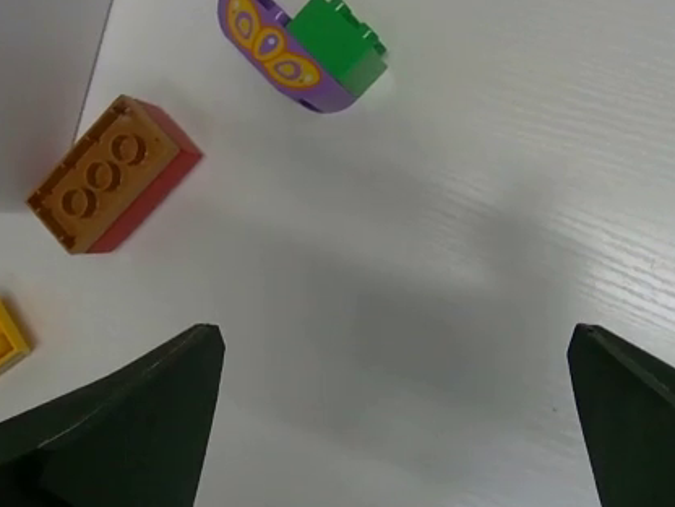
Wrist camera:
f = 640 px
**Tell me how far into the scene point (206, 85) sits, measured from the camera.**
About 294 mm from the camera.

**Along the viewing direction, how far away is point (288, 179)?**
Somewhere near 284 mm.

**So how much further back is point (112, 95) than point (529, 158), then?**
Estimated 50 mm.

